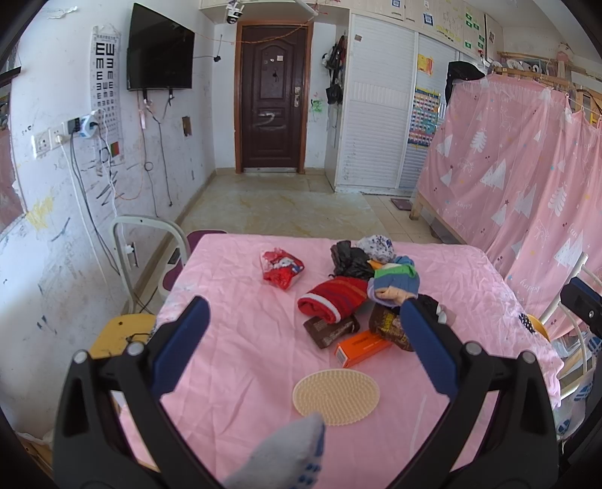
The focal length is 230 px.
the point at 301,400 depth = 0.173 meters
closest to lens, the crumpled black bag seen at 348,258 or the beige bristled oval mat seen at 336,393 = the beige bristled oval mat
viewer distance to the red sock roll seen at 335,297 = 0.261 meters
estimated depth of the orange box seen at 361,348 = 0.214 meters
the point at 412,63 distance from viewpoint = 1.706 meters
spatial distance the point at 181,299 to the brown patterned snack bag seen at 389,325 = 0.259 meters
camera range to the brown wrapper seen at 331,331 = 0.240 meters
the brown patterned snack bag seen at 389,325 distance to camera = 0.216 meters
